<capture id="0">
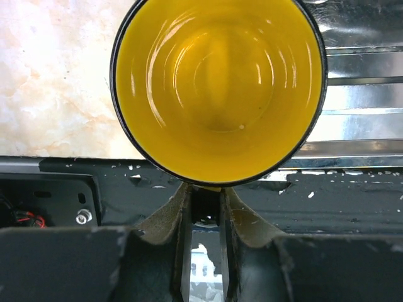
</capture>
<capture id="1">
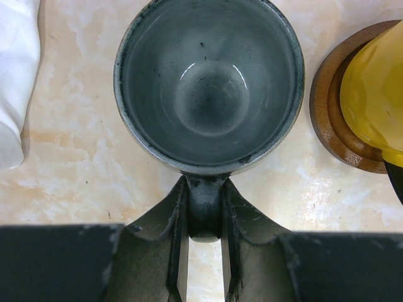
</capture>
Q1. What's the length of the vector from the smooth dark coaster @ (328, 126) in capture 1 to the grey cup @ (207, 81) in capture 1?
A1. 103 millimetres

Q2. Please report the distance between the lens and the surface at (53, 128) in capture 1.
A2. 205 millimetres

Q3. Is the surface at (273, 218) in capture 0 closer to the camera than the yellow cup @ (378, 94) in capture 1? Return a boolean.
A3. False

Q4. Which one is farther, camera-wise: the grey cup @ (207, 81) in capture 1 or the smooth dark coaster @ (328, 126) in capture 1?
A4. The smooth dark coaster

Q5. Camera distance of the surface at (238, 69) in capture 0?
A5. 152 millimetres

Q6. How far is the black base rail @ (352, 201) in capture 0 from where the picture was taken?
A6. 212 millimetres

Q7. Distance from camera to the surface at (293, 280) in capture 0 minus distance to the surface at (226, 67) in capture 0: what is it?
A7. -121 millimetres

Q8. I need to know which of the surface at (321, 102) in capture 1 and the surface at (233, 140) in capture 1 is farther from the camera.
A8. The surface at (321, 102) in capture 1

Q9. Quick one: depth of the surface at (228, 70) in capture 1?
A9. 131 millimetres

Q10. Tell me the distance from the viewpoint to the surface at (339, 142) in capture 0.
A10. 195 millimetres

